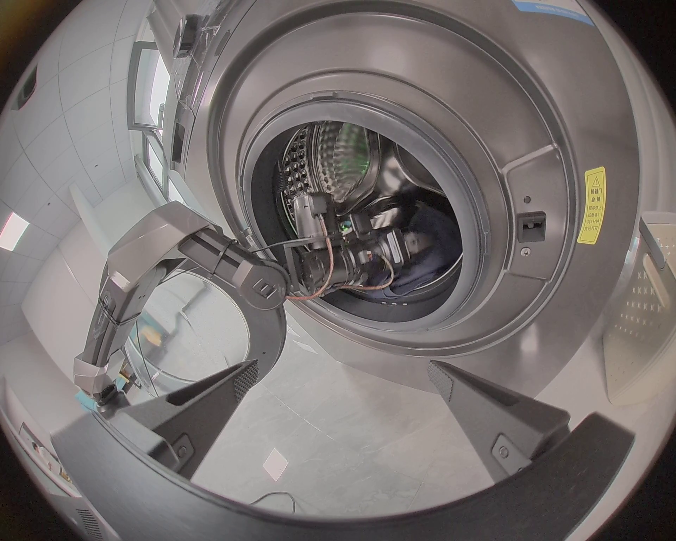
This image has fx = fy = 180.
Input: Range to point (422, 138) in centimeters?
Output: 9.5 cm.
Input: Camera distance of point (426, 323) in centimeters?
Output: Maybe 22.4 cm.
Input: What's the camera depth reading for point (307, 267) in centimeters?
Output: Its depth is about 22.0 cm.
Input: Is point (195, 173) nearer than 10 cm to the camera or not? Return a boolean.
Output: false
